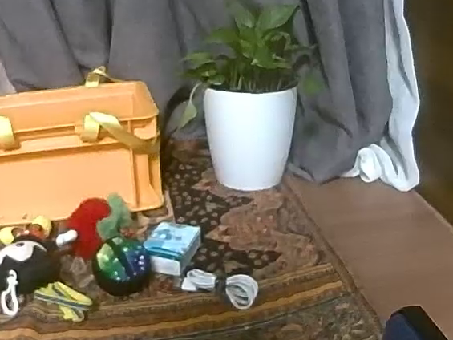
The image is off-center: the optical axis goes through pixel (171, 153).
<question>Estimate where the white potted plant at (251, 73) is relative to the camera in 3D, returning x, y, z in m with axes x right, y down, z forward.</question>
<answer>0.098, -0.128, 0.670</answer>
<question>With axes x right, y down, z forward, give the vector in m that goes from the camera to the dark speckled ball.</question>
<answer>-0.059, 0.100, 0.495</answer>
